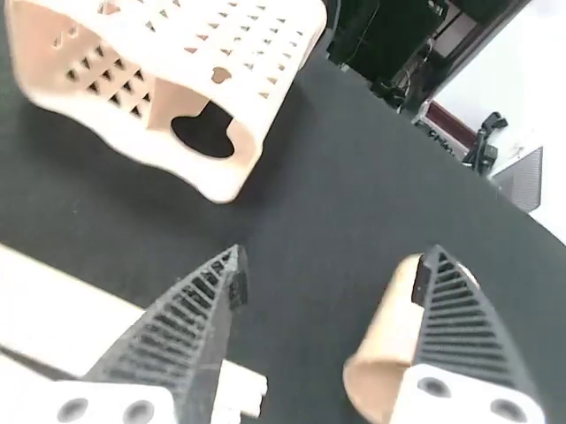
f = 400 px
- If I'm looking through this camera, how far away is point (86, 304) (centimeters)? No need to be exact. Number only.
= 20
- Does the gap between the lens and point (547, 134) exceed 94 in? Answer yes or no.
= no
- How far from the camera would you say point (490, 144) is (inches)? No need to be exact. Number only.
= 57
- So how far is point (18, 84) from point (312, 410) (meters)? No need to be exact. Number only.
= 0.26
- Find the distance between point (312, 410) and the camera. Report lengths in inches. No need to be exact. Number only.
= 9
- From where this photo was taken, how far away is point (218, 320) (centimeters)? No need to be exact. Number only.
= 11
